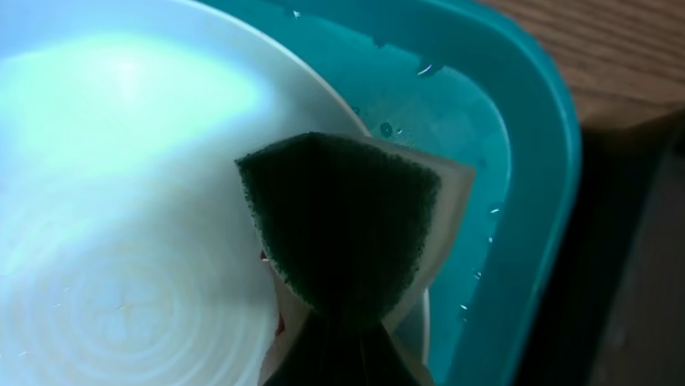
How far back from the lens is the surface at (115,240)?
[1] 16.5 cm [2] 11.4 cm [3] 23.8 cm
[2] 11.4 cm
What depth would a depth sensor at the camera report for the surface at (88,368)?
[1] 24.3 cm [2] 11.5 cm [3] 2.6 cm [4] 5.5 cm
[2] 11.5 cm
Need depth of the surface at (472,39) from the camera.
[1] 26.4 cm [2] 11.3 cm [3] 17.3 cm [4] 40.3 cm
[2] 11.3 cm
